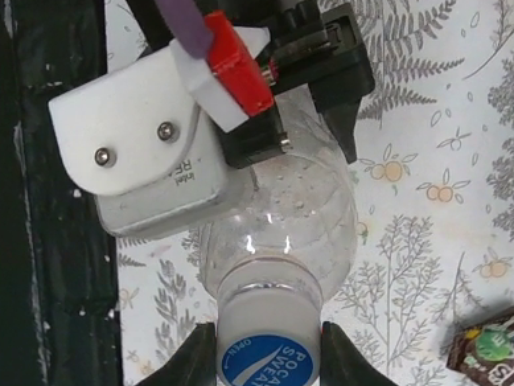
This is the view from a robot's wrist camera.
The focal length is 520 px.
**Suppose a lens blur is added that grows stronger with distance from the camera. Which of the purple candy pack or the bottle at pixel column 274, row 259 would be more blurred?**
The purple candy pack.

**If something were placed exactly halfway between the bottle at pixel column 274, row 259 and the purple candy pack, would it appear to the left of the bottle at pixel column 274, row 259?**
No.

**Which of the purple candy pack or the bottle at pixel column 274, row 259 could a straight wire from the camera reach using the shorter length?**
The bottle.

**Suppose the purple candy pack is centered in the frame; which way should the camera turn to center the bottle at pixel column 274, row 259 instead, right or left?**
Left.

